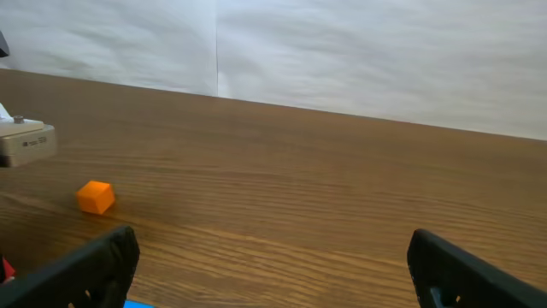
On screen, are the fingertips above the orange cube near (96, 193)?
No.
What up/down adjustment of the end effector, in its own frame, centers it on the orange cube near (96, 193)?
Move 11.7 centimeters down.
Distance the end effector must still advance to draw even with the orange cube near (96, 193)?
18.7 centimeters.
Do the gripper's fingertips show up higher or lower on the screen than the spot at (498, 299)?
In the picture, the gripper's fingertips appear higher than the spot at (498, 299).
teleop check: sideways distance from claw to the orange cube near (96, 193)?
20.8 centimeters to the left or so.
